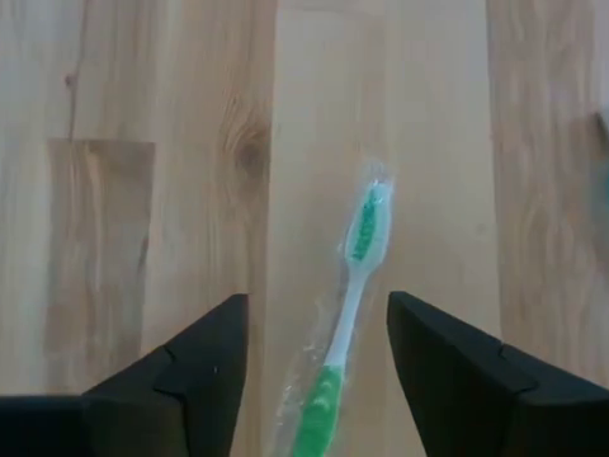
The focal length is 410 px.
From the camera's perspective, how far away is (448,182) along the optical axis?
0.526ft

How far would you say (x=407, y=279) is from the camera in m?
0.153

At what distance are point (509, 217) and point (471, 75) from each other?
2.33 inches

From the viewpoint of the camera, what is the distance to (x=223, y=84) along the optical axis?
0.522 feet

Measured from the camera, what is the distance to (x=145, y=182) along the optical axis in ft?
0.493

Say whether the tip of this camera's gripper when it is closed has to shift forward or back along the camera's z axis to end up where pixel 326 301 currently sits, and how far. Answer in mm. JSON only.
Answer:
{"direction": "forward", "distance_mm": 39}

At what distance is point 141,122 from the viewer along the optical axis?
0.154 m

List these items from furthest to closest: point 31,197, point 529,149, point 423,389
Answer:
point 529,149 → point 31,197 → point 423,389

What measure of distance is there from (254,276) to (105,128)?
0.079 meters

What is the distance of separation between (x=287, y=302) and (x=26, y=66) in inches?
5.33

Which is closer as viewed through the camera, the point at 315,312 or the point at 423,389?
the point at 423,389

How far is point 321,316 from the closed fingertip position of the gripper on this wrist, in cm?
4.0

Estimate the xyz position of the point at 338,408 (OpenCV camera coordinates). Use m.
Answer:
(0.012, 0.063, 0.143)

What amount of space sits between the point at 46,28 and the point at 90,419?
176mm

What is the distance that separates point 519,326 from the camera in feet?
0.504

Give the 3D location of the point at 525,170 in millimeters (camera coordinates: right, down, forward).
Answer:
(86, -23, 164)

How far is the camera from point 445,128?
0.538ft

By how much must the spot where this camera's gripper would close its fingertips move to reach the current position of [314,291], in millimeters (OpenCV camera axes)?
(-2, 3, 39)

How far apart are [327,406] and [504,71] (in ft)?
0.486

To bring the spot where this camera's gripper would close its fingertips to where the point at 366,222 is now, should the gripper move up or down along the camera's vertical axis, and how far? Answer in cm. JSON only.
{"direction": "up", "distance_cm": 2.2}

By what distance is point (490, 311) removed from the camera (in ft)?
0.504

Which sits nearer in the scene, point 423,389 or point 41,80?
point 423,389

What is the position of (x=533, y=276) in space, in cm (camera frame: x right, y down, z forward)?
(8.6, 1.8, 15.7)

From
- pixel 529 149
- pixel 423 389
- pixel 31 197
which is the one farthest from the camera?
pixel 529 149

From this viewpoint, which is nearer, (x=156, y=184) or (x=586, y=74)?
(x=156, y=184)

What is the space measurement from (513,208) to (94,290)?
15.9cm

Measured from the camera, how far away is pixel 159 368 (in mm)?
64
